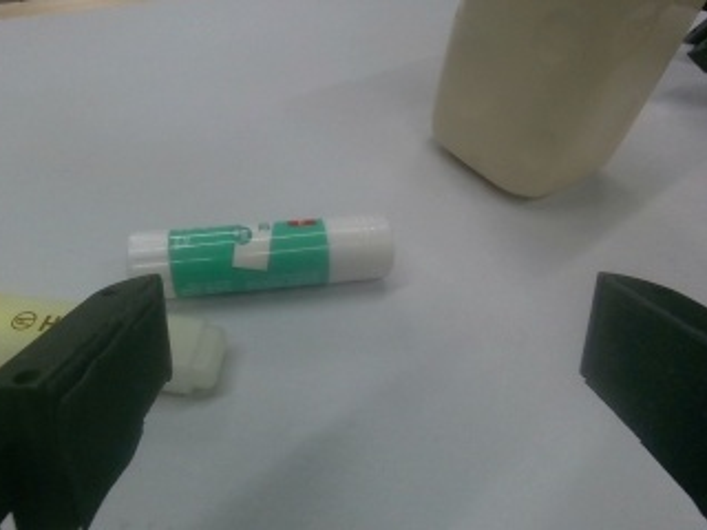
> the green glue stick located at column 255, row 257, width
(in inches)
0.9 in
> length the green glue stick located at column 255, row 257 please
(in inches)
3.8 in
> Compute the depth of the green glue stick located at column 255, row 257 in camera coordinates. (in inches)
6.8 in
